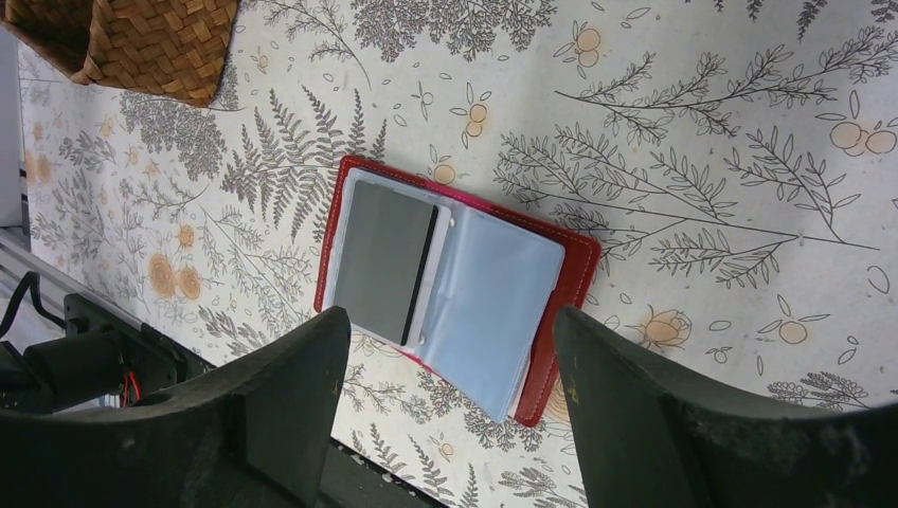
> Please say if the grey credit card near (391,221) is on the left or right of the tool.
Left.
> Am I, at my fingertips, closer than 15 centimetres to the small red fold-open wallet near (453,274)? True or false?
True.
> how far forward must the claw go to be level with the grey credit card near (391,221)
A rough figure will do. Write numbers in words.
Ten centimetres.
